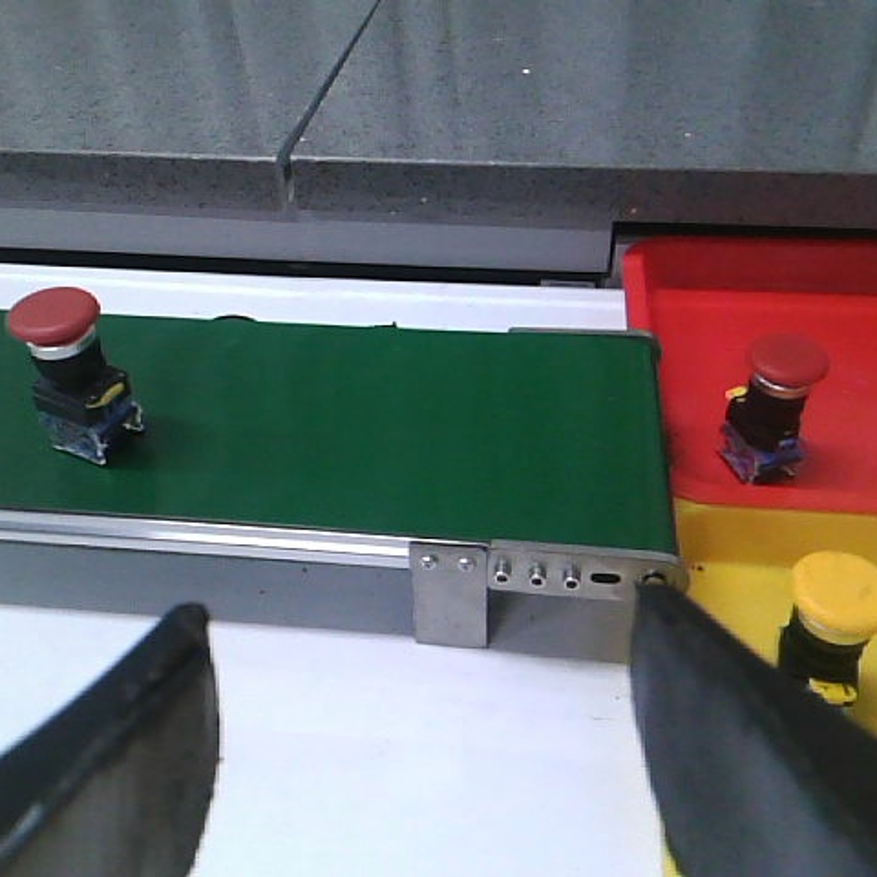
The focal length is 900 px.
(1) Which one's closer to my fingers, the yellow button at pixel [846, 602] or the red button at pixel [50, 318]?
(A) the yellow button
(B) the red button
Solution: (A) the yellow button
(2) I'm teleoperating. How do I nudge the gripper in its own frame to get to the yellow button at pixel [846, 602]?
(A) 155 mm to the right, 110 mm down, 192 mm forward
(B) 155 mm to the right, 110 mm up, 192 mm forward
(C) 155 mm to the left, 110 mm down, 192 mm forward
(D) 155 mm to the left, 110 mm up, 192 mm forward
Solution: (A) 155 mm to the right, 110 mm down, 192 mm forward
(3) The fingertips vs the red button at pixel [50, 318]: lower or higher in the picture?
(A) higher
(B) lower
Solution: (B) lower
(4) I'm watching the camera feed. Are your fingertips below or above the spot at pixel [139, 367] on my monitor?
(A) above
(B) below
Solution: (B) below
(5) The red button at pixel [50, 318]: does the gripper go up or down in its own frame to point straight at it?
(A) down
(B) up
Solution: (A) down
